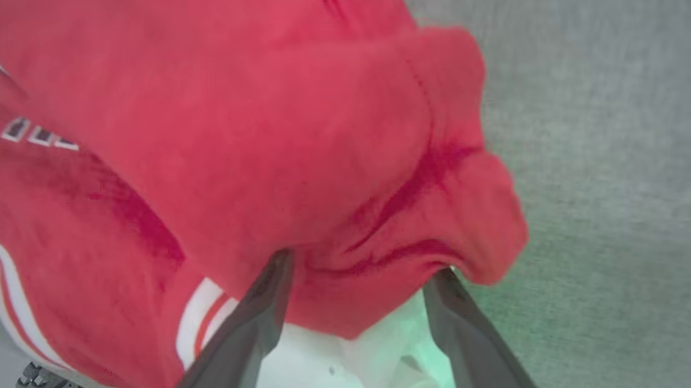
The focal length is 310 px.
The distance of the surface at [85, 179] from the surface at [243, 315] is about 112 mm.
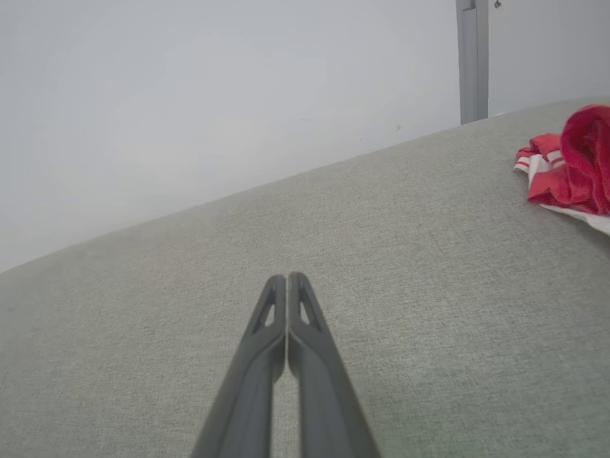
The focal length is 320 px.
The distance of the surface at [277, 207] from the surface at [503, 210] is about 210 mm.
